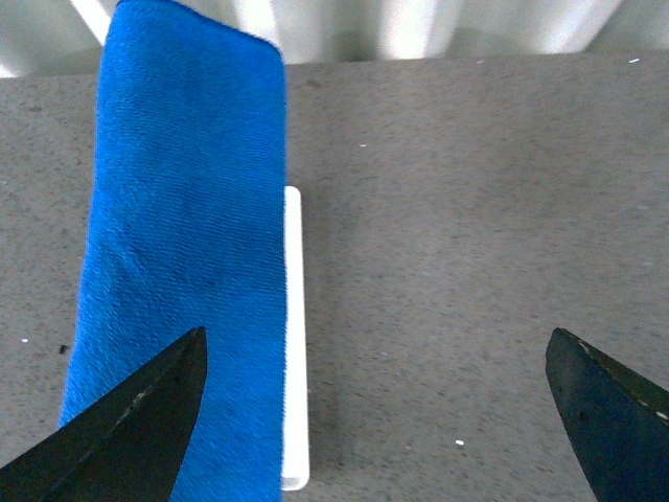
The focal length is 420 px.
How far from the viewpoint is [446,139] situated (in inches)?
16.42

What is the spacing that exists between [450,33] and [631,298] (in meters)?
0.300

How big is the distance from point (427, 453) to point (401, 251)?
16.5 cm

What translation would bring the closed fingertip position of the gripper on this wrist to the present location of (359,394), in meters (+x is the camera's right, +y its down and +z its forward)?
(0.011, 0.088, 0.229)

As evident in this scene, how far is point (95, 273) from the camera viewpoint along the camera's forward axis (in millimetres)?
190

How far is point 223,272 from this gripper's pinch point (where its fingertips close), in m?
0.130

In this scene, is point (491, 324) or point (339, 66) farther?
point (339, 66)

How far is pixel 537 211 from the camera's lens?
39.0 centimetres

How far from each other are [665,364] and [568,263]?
109mm

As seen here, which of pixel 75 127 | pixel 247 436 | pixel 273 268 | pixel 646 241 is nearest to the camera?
pixel 247 436

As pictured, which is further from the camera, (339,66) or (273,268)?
(339,66)

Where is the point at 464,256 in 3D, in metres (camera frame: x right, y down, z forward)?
(0.117, 0.000, 0.373)

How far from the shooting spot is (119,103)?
0.706 feet

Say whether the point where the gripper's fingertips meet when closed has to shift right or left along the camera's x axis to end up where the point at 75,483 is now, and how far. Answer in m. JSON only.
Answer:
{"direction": "left", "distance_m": 0.045}

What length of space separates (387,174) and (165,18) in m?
0.229

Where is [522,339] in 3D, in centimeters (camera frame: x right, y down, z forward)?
(15.7, 6.9, 34.7)

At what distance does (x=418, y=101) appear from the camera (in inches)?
17.08

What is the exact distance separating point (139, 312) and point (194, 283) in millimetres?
28

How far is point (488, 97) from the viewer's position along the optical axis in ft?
1.433

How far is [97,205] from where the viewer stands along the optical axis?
203 mm

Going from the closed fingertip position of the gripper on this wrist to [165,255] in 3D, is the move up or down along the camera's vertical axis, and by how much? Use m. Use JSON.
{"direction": "up", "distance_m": 0.022}

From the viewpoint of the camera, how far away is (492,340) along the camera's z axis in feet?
1.137

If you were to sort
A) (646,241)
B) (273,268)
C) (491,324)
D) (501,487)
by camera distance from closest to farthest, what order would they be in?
(273,268)
(501,487)
(491,324)
(646,241)

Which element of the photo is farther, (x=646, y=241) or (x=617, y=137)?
(x=617, y=137)

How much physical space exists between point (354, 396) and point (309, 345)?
0.178 ft

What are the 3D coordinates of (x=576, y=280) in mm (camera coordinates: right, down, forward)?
(214, 21, 366)

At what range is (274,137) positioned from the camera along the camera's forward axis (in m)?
0.252
